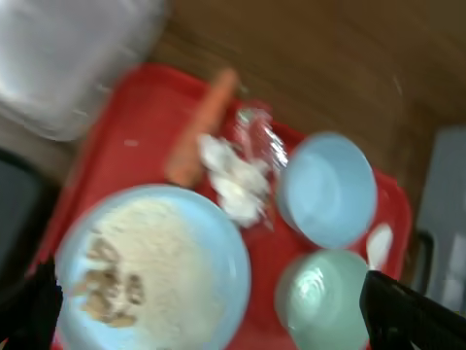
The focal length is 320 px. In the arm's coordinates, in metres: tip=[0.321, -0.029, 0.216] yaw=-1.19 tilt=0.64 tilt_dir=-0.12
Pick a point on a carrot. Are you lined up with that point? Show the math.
Carrot: at (203, 124)
Where the gripper would land if it went straight down: (133, 230)
Offset right in the image ≈ 0.062 m
Offset up in the image ≈ 0.102 m
Image right, in the arm's axes = (cos(yaw), sin(yaw)) = (cos(-1.19), sin(-1.19)) = (0.372, -0.928)
Image up, in the arm's axes = (-sin(yaw), cos(yaw)) = (0.928, 0.372)
Move = offset right × image right + offset up × image up = 0.062 × (0.372, -0.928) + 0.102 × (0.928, 0.372) = (0.118, -0.020) m
New position = tip + move = (0.321, -0.029) + (0.118, -0.020) = (0.439, -0.049) m
Distance to move = √(0.118² + (-0.020)²) = 0.120 m
Lined up (within 0.02 m)? 0.120 ≥ 0.02, so no
